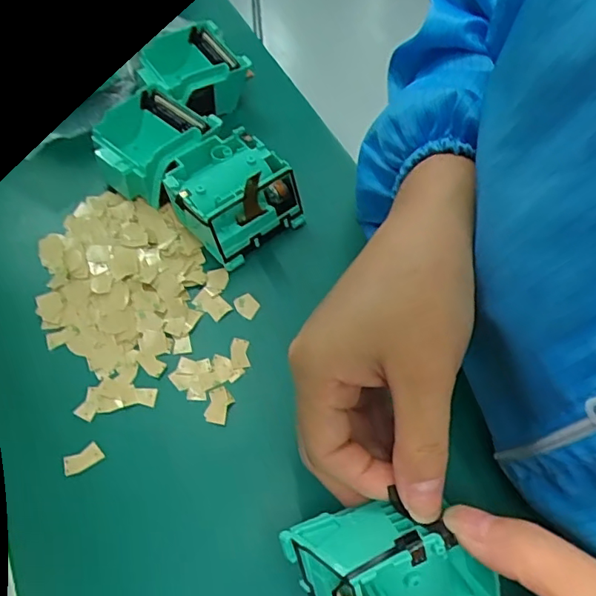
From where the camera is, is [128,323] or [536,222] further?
[128,323]

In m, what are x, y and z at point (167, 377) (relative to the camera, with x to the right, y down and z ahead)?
(-0.078, 0.048, 0.331)

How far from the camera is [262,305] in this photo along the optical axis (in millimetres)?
359

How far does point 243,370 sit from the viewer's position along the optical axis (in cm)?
33.5

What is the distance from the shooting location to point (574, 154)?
0.645ft

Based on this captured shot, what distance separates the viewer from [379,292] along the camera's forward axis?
0.732 feet

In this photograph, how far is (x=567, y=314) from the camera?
0.199 meters

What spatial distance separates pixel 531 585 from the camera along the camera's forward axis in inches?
7.57

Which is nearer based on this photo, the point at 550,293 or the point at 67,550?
the point at 550,293

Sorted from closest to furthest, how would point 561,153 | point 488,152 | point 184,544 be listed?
point 561,153
point 488,152
point 184,544

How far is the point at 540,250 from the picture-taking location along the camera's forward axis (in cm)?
20.6

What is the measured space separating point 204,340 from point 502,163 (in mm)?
203

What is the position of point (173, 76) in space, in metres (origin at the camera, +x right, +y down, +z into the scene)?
(-0.102, -0.182, 0.452)

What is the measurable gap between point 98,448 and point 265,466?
94mm

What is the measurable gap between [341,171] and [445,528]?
0.288m

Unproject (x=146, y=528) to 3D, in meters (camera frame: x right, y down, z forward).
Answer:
(-0.081, 0.123, 0.293)

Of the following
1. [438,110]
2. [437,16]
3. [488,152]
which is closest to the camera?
[488,152]

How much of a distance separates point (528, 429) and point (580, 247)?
8.4cm

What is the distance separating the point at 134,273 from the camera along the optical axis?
0.356 meters

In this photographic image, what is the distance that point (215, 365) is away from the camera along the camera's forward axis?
33.5 cm

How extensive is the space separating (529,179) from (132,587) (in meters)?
0.269

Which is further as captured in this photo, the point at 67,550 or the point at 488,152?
the point at 67,550

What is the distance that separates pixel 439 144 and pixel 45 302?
0.259 meters
